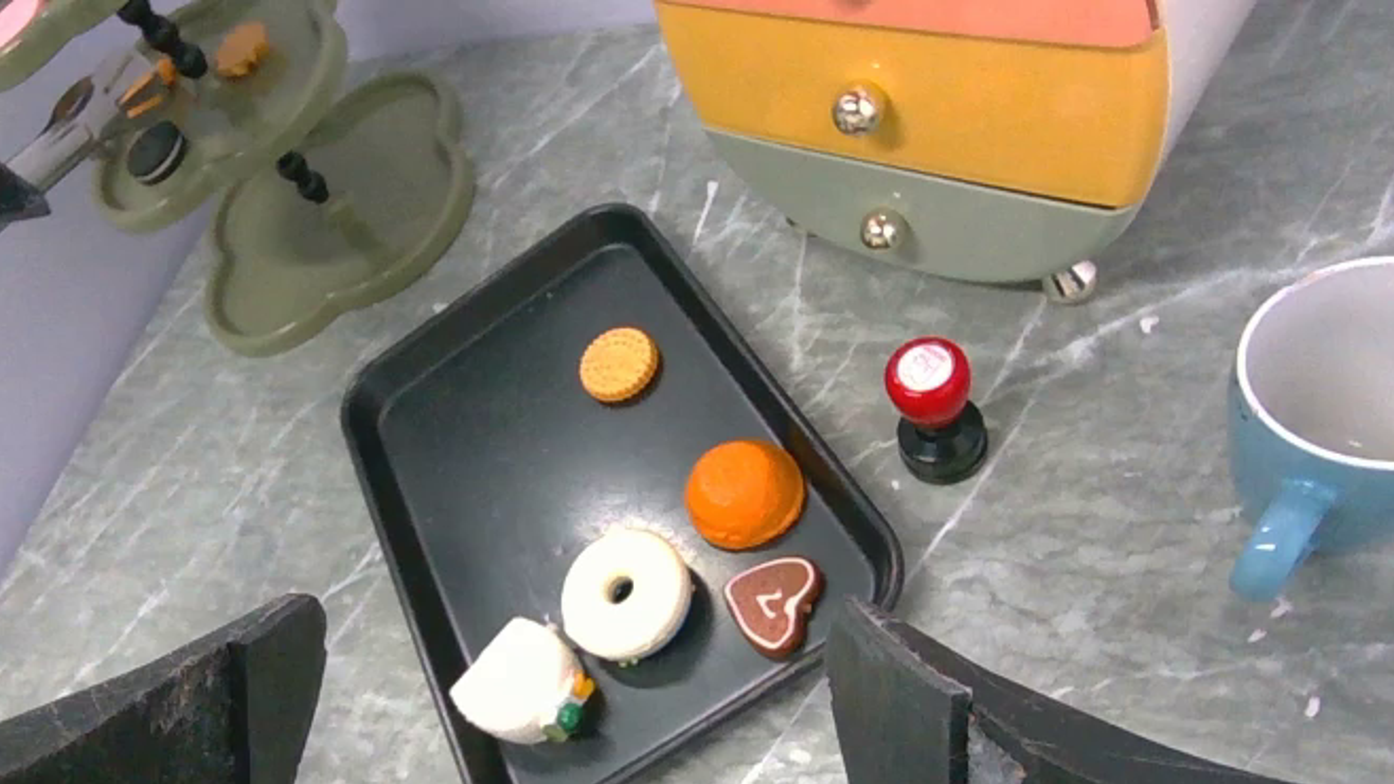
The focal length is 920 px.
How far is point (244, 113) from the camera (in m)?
0.62
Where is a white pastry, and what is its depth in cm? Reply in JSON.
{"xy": [522, 683], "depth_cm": 45.1}
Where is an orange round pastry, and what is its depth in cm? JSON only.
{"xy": [744, 492], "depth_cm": 46.3}
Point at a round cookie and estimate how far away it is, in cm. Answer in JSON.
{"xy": [619, 363], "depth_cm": 54.7}
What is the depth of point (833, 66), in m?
0.39
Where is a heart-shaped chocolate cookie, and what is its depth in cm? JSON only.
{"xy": [774, 607], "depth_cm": 44.3}
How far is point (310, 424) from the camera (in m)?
0.66
